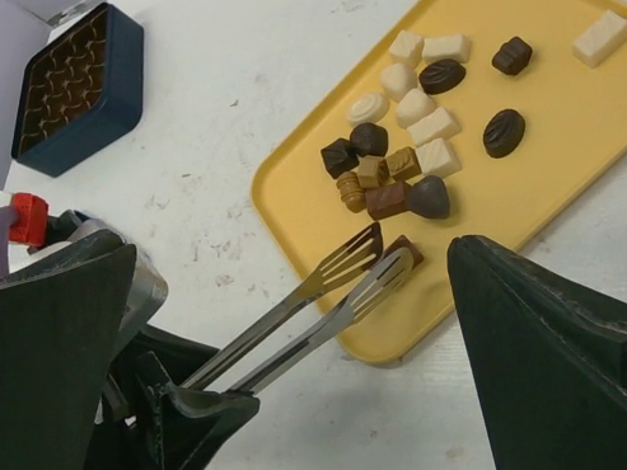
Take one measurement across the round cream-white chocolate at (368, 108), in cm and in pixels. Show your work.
True size ≈ 3.4 cm
Endpoints: (353, 124), (381, 96)
Size in the image = √((381 - 353)² + (124 - 96)²) = 40 px
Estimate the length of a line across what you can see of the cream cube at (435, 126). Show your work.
True size ≈ 3.4 cm
Endpoints: (412, 138), (453, 118)
Size in the image = √((453 - 412)² + (138 - 118)²) = 46 px
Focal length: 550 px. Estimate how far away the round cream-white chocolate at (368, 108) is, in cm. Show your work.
Distance from the camera = focal length · true size / size in the image = 550 · 3.4 / 40 = 46.8 cm
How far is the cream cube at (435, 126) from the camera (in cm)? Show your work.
Distance from the camera = focal length · true size / size in the image = 550 · 3.4 / 46 = 40.7 cm
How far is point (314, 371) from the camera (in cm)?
41.4
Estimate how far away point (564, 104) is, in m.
0.382
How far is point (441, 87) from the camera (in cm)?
43.8
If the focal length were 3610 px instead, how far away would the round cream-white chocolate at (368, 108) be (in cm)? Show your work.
Distance from the camera = focal length · true size / size in the image = 3610 · 3.4 / 40 = 306.9 cm
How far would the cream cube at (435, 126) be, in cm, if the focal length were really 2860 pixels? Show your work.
Distance from the camera = focal length · true size / size in the image = 2860 · 3.4 / 46 = 211.4 cm
